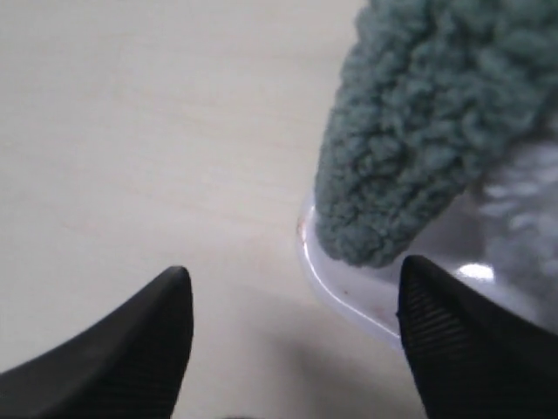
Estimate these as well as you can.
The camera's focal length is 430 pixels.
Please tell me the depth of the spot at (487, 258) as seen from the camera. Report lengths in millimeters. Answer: Approx. 138 millimeters.
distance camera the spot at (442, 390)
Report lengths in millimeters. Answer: Approx. 91 millimeters.
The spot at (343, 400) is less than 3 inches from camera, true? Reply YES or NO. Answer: NO.
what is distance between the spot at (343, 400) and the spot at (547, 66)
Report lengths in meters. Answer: Approx. 0.122 meters.
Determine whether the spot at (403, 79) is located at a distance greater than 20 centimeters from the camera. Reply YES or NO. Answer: NO.
